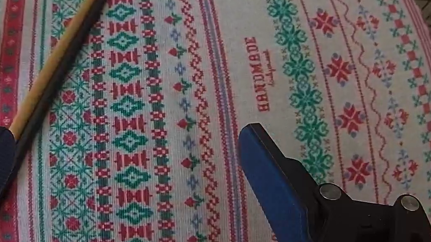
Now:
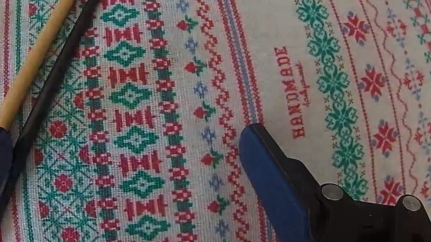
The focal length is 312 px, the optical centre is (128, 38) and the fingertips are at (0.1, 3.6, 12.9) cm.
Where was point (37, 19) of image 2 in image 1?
[58, 16]
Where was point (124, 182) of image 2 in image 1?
[116, 139]
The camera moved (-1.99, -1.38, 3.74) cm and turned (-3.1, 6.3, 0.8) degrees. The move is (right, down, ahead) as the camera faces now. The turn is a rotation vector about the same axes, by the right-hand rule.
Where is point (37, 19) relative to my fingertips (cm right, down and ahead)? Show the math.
In image 1: (58, 16)
Lens distortion: small
Corrected for the turn = (58, 16) rotated by (3.1, -6.3, -0.8) degrees = (20, -1)
Disparity in y = -1 − 19 = -20 px
Pixels from centre = -1 − 38 = -39 px
Depth = (focal length × move down − pixels from centre × move ahead) / disparity = (312 × (-1.38) − (-39) × 3.74) / (-20) = (-430.56 − (-145.86)) / (-20) = -284.7 / (-20) = 14.2 cm
Right of the camera ≈ -4.3 cm
Down from the camera ≈ -0.9 cm
From the fingertips = (right, down, depth) − fingertips = (-4.3, -0.9, 14.2) − (0.1, 3.6, 12.9) = (-4.4, -4.5, 1.3) cm
If I closed now, would that point be between the fingertips? no
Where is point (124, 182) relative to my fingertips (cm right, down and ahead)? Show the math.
In image 1: (116, 139)
Lens distortion: too large to triangulate
Depth ≈ 11.1 cm
Right of the camera ≈ -0.2 cm
Down from the camera ≈ 5.5 cm
From the fingertips = (right, down, depth) − fingertips = (-0.2, 5.5, 11.1) − (0.1, 3.6, 12.9) = (-0.3, 1.9, -1.8) cm
If I closed now, would that point be between the fingertips? maybe
